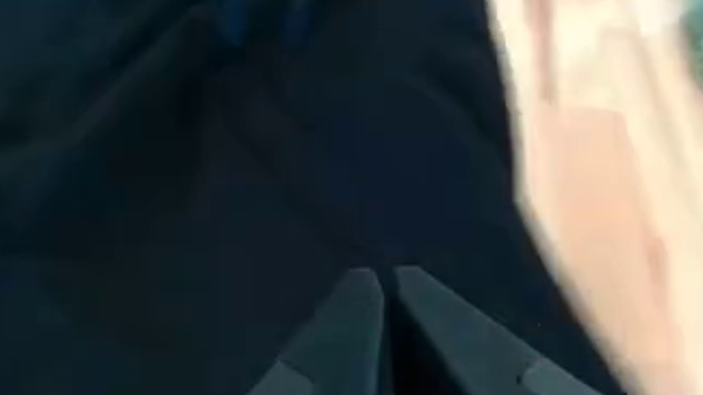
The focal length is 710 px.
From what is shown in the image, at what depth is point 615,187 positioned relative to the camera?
14.68 inches

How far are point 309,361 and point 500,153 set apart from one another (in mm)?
303

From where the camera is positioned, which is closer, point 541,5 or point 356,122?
point 356,122

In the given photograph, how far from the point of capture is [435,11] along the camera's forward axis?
0.415 m

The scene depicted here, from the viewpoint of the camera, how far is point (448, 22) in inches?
16.24

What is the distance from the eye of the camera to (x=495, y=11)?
439mm

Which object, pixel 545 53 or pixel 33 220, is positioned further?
pixel 545 53

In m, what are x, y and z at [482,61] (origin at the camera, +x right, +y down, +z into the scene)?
(0.073, -0.076, 0.400)

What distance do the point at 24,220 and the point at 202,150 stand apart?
8.5cm

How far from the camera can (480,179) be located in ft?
1.127

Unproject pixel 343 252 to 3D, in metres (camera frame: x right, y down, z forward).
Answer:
(-0.004, 0.024, 0.310)

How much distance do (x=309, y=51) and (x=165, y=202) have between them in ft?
0.395

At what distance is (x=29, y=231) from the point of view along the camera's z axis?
28.2 cm

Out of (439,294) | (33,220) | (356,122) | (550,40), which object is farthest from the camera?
(550,40)

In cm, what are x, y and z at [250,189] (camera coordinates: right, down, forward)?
(-4.7, -0.4, 32.1)

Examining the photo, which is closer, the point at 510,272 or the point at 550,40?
the point at 510,272

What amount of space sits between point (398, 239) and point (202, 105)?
0.116 m

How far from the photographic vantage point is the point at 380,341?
0.080m

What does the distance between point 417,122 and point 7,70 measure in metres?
0.203

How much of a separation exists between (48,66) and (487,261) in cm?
23.0

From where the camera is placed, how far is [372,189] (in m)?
0.331

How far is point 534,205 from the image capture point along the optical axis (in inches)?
13.96

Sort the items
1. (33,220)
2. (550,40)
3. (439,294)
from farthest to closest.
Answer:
(550,40) → (33,220) → (439,294)
